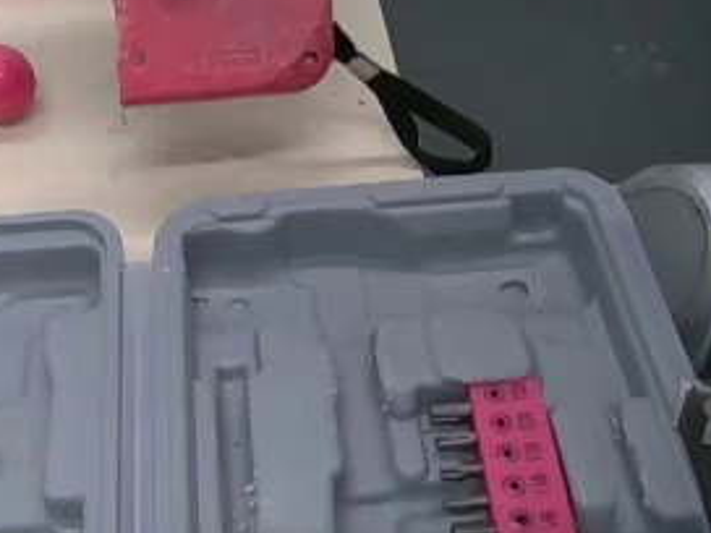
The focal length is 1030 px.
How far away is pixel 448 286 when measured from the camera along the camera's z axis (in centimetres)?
26.0

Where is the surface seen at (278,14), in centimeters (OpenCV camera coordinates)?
(-2.0, -6.3, 25.9)

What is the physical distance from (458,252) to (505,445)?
0.061 meters

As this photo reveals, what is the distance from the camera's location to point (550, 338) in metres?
0.248

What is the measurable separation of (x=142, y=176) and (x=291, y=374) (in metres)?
0.097

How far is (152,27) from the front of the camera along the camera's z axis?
10.17 inches

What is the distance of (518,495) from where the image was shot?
0.214 meters

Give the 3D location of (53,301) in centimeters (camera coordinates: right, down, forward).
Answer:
(-7.8, 0.9, 25.7)

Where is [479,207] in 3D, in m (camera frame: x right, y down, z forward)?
(0.031, -0.015, 0.263)

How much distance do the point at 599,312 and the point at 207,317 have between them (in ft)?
0.310

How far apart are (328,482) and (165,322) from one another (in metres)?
0.055

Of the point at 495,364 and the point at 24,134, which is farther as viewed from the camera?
the point at 24,134

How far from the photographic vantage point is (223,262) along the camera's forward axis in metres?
0.261

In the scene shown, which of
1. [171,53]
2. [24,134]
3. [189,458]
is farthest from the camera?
[24,134]

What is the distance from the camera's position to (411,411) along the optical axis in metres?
0.232

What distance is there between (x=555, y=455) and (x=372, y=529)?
4.2cm

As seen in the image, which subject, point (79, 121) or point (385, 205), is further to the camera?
point (79, 121)

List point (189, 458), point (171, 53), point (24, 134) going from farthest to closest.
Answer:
point (24, 134)
point (171, 53)
point (189, 458)

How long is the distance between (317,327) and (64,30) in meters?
0.163

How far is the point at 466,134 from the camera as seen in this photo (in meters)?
0.287

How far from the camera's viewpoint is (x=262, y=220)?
0.261 metres

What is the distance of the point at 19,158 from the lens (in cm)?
30.6

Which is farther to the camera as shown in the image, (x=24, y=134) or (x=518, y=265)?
(x=24, y=134)
